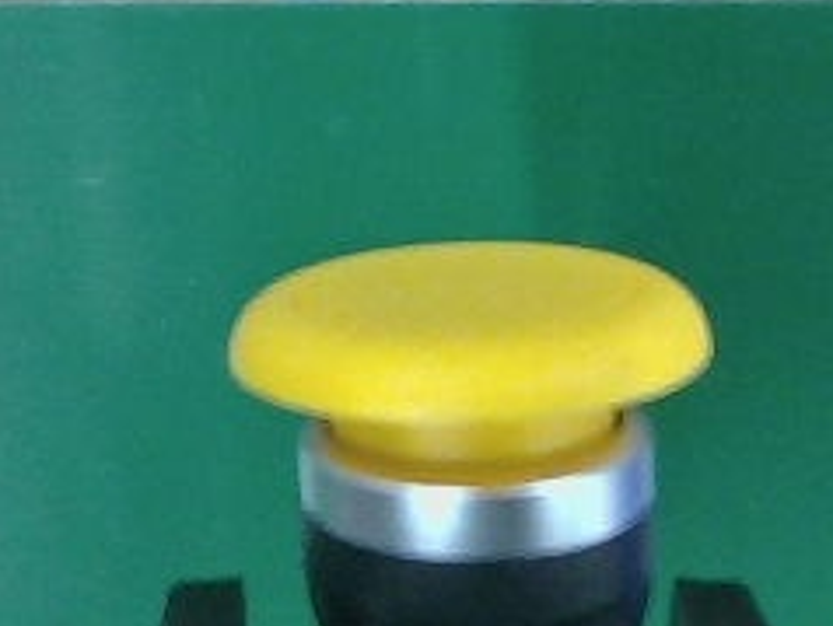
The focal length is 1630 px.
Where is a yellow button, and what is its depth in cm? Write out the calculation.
Pixel: (474, 358)
Edge pixels: (232, 361), (705, 361)
Apparent size = 705 - 232 = 473 px
True size ~ 4.3 cm
Depth = focal length * true size / apparent size = 1630 * 4.3 / 473 = 14.8 cm
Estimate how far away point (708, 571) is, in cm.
24.0
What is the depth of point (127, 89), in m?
0.232
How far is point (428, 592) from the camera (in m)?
0.135
